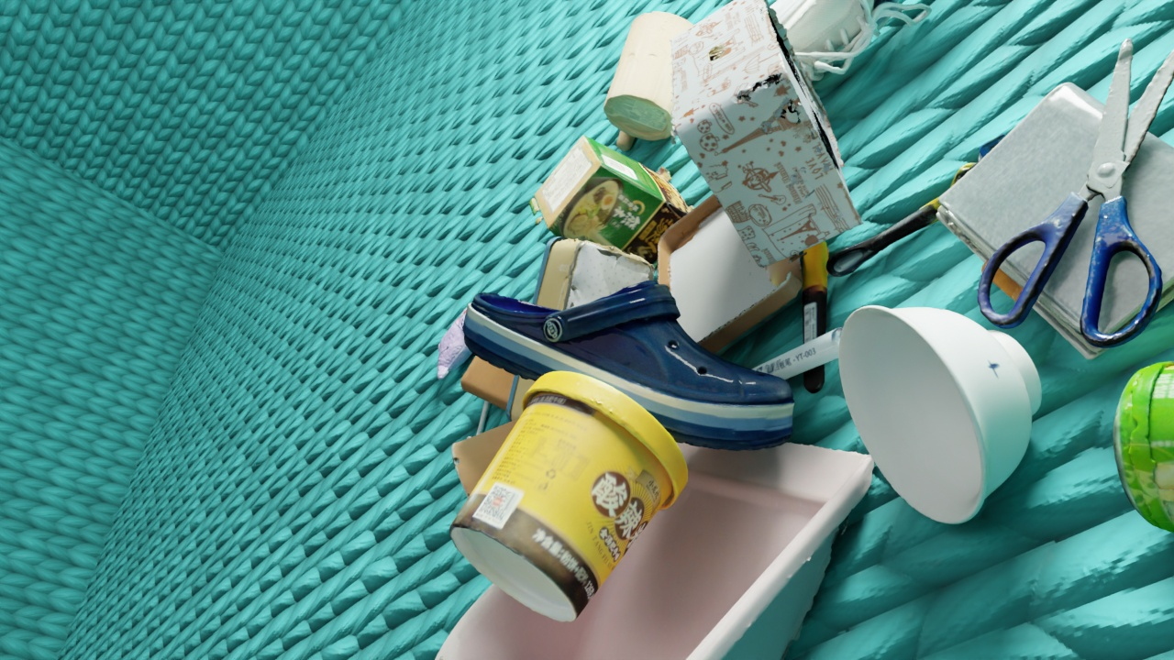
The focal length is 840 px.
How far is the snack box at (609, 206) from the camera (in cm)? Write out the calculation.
Edge pixels: (553, 169), (677, 221)
Physical size across the view ≈ 12.9 cm
Size in the image = √((677 − 553)² + (221 − 169)²) = 134 px
Distance from the camera = focal length × physical size ÷ size in the image = 840 × 12.9 ÷ 134 = 80.9 cm
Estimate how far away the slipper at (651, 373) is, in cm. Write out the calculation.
Edge pixels: (477, 294), (793, 422)
Physical size across the view ≈ 23.6 cm
Size in the image = √((793 − 477)² + (422 − 294)²) = 341 px
Distance from the camera = focal length × physical size ÷ size in the image = 840 × 23.6 ÷ 341 = 58.1 cm
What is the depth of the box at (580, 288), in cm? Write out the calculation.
Edge pixels: (650, 264), (506, 410)
Physical size across the view ≈ 17.4 cm
Size in the image = √((650 − 506)² + (410 − 264)²) = 205 px
Distance from the camera = focal length × physical size ÷ size in the image = 840 × 17.4 ÷ 205 = 71.3 cm
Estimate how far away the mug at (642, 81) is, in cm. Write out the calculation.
Edge pixels: (655, 11), (629, 148)
Physical size across the view ≈ 15.1 cm
Size in the image = √((655 − 629)² + (148 − 11)²) = 139 px
Distance from the camera = focal length × physical size ÷ size in the image = 840 × 15.1 ÷ 139 = 91.3 cm
